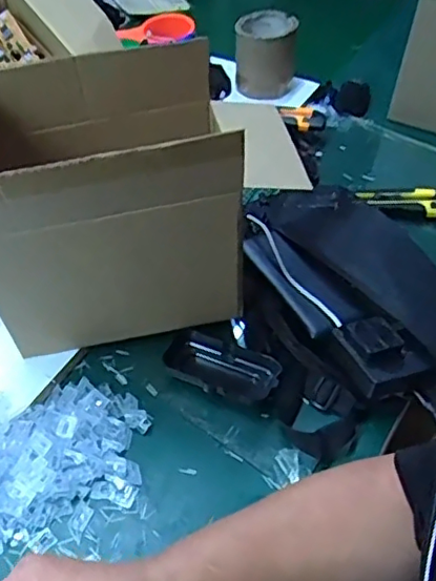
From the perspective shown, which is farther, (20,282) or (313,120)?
(313,120)

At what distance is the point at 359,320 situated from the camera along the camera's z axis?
583 mm

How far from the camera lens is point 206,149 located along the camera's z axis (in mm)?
441

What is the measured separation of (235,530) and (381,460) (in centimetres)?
12.9

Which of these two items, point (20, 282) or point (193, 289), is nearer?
point (20, 282)

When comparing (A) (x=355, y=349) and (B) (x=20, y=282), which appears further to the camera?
(A) (x=355, y=349)

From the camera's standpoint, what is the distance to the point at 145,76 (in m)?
0.530

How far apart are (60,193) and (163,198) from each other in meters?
0.077

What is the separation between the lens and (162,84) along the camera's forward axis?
0.536m

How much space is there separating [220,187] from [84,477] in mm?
269

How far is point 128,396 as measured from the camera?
0.565 m

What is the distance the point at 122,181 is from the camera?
1.470 ft

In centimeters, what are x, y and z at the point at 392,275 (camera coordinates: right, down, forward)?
(17.2, -1.3, 62.2)

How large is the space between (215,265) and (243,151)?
4.72 inches

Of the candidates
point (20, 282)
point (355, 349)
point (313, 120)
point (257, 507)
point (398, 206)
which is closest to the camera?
point (257, 507)

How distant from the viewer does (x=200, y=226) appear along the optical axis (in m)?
0.492

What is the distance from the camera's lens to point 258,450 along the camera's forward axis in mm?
540

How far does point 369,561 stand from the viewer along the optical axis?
16.39 inches

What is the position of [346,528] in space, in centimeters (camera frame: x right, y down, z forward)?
(8.8, 16.4, 41.0)

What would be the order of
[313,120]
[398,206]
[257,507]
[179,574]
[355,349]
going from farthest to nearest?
[313,120] → [398,206] → [355,349] → [257,507] → [179,574]

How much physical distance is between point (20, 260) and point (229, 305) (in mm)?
206

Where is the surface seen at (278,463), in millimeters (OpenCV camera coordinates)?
(54, 154, 531)

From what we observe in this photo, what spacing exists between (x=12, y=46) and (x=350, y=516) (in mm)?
595
